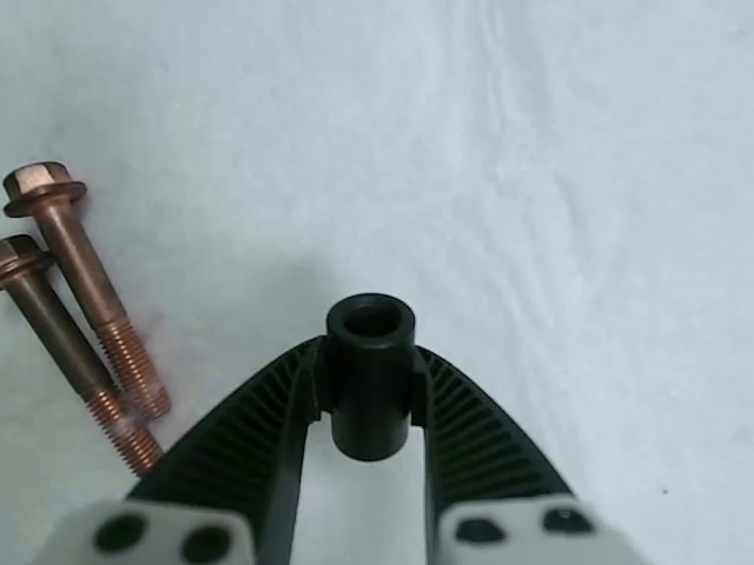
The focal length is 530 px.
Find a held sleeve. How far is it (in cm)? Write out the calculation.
Location: (371, 406)
Edges: (355, 296), (386, 458)
Apparent size = √((386 - 355)² + (458 - 296)²) = 165 px
Actual size ≈ 4.2 cm
Distance from the camera = focal length · actual size / apparent size = 530 · 4.2 / 165 = 13.5 cm
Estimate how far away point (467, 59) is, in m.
0.14
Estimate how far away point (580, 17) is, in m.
0.14
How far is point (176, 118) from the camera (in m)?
0.15
